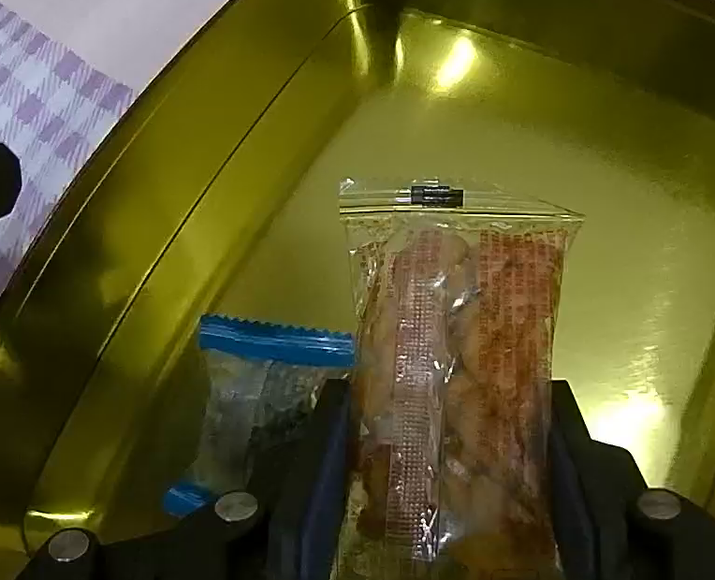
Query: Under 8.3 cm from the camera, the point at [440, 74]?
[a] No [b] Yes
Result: [a]
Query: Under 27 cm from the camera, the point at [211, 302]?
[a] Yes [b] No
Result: [a]
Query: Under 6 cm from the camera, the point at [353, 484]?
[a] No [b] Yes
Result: [a]
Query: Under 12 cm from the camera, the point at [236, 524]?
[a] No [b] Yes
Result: [b]
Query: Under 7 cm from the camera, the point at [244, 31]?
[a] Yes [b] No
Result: [b]
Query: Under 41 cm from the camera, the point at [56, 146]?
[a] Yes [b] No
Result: [a]
